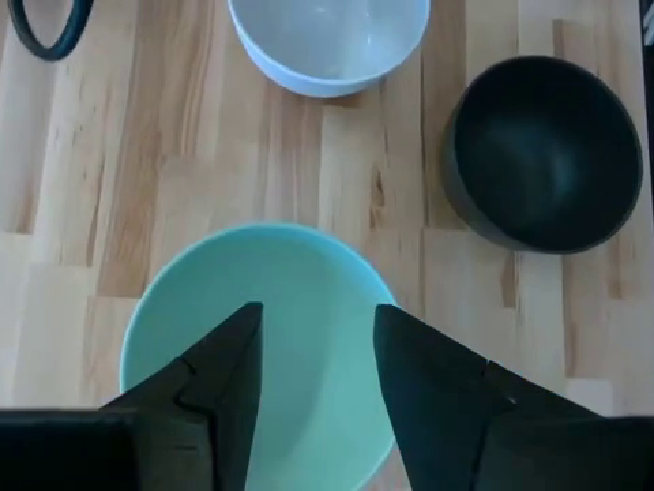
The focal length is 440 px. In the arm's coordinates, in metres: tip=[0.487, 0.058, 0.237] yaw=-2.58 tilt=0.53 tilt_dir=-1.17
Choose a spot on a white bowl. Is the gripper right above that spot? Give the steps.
White bowl: pixel (324, 45)
Going straight down, the gripper lands at: (270, 326)
Offset right in the picture ≈ 0.046 m
Offset up in the picture ≈ 0.245 m
Picture right, in the arm's axes = (cos(yaw), sin(yaw)) = (cos(-2.58), sin(-2.58)) = (-0.846, -0.533)
Picture up, in the arm's axes = (-sin(yaw), cos(yaw)) = (0.533, -0.846)
Move = offset right × picture right + offset up × picture up = 0.046 × (-0.846, -0.533) + 0.245 × (0.533, -0.846) = (0.092, -0.232) m
Goal = tip + move = (0.487, 0.058) + (0.092, -0.232) = (0.579, -0.174) m
Length of the move = √(0.092² + (-0.232)²) = 0.250 m
Lined up (within 0.02 m)? 0.250 ≥ 0.02, so no
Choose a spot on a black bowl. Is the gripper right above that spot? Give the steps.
Black bowl: pixel (542, 147)
Going straight down, the gripper lands at: (270, 326)
Offset right in the picture ≈ 0.234 m
Offset up in the picture ≈ 0.152 m
Picture right, in the arm's axes = (cos(yaw), sin(yaw)) = (cos(-2.58), sin(-2.58)) = (-0.846, -0.533)
Picture up, in the arm's axes = (-sin(yaw), cos(yaw)) = (0.533, -0.846)
Move = offset right × picture right + offset up × picture up = 0.234 × (-0.846, -0.533) + 0.152 × (0.533, -0.846) = (-0.117, -0.253) m
Goal = tip + move = (0.487, 0.058) + (-0.117, -0.253) = (0.370, -0.195) m
Length of the move = √((-0.117)² + (-0.253)²) = 0.279 m
Lined up (within 0.02 m)? 0.279 ≥ 0.02, so no
